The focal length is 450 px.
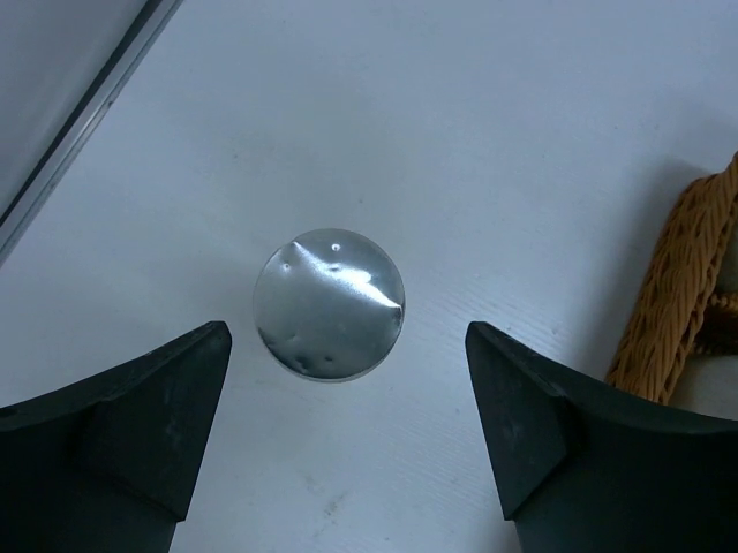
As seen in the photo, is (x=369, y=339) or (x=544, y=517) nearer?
(x=544, y=517)

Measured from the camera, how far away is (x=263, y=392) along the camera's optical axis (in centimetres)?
30.6

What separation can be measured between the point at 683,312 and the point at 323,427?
234mm

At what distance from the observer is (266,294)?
0.168 metres

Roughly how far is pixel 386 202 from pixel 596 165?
0.534 ft

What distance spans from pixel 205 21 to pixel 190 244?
0.178m

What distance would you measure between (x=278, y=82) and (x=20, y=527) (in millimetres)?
333

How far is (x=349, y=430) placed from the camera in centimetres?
30.4

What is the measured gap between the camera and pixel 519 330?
0.318m

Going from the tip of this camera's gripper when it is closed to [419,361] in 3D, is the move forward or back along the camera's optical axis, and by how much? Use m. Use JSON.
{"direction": "forward", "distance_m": 0.163}

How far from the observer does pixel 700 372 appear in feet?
0.878

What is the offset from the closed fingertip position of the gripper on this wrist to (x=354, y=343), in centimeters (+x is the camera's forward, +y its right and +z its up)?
(1.7, 0.3, -0.6)

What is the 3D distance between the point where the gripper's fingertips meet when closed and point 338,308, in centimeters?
1.9

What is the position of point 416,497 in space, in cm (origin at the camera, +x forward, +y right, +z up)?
(29.9, 3.8, -14.3)

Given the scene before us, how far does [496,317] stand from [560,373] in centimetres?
22.9

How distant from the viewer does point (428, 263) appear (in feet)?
1.058

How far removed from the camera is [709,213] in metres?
0.275

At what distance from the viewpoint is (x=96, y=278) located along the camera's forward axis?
31.4 cm

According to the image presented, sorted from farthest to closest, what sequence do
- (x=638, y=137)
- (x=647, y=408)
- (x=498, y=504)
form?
1. (x=638, y=137)
2. (x=498, y=504)
3. (x=647, y=408)

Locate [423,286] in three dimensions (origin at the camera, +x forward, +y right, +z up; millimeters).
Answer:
(320, 45, -2)

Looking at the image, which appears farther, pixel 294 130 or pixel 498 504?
pixel 294 130

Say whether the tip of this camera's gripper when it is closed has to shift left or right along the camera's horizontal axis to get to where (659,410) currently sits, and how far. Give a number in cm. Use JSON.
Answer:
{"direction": "right", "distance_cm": 5.5}

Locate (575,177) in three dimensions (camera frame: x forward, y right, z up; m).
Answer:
(0.336, 0.162, 0.079)

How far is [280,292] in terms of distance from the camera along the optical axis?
16.7cm

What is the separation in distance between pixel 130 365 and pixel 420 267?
24.1 centimetres

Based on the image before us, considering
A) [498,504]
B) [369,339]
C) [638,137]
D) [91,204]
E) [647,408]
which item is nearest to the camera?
[647,408]

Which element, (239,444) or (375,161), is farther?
(375,161)
